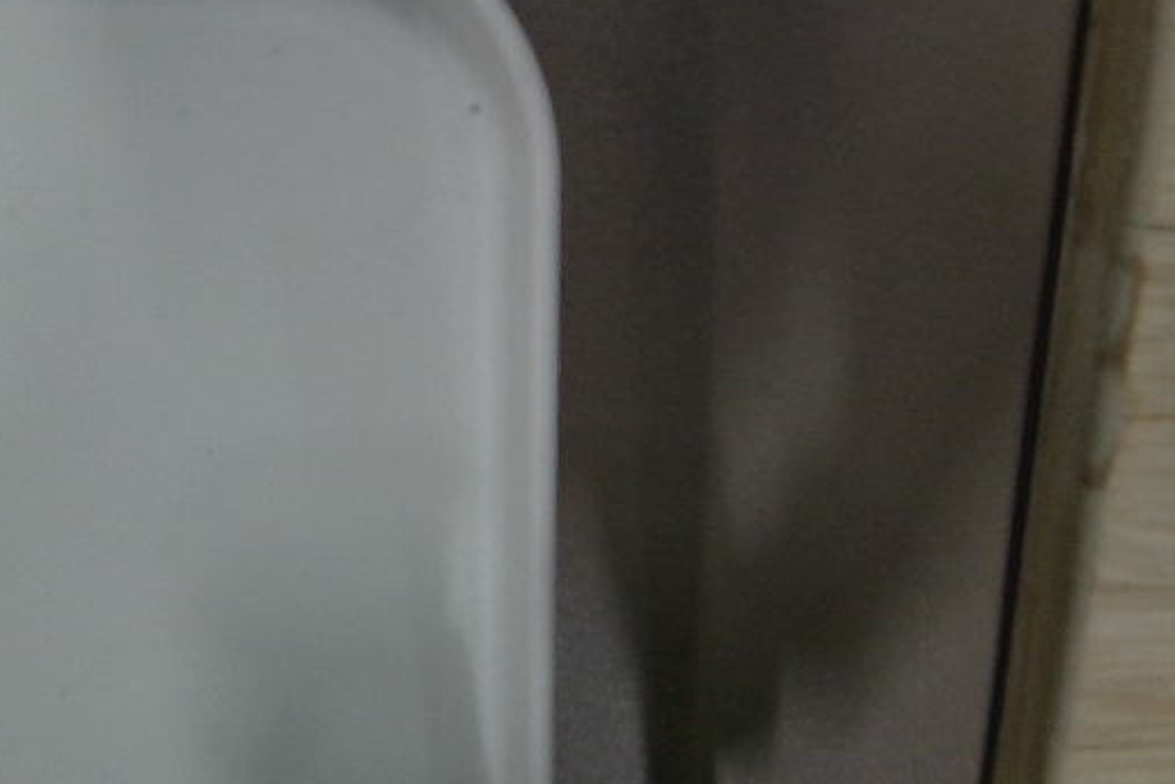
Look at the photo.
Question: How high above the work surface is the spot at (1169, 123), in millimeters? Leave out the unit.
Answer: 15

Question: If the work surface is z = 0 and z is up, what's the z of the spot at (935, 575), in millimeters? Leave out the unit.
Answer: 0

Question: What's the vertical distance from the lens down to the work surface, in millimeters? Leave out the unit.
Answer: 134

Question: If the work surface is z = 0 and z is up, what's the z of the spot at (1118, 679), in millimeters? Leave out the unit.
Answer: 15

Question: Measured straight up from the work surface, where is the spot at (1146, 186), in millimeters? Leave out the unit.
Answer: 15

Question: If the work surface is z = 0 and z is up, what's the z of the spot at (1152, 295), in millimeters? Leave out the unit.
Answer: 16

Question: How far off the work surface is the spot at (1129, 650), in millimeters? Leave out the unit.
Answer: 15

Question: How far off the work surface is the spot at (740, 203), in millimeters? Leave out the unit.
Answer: 0

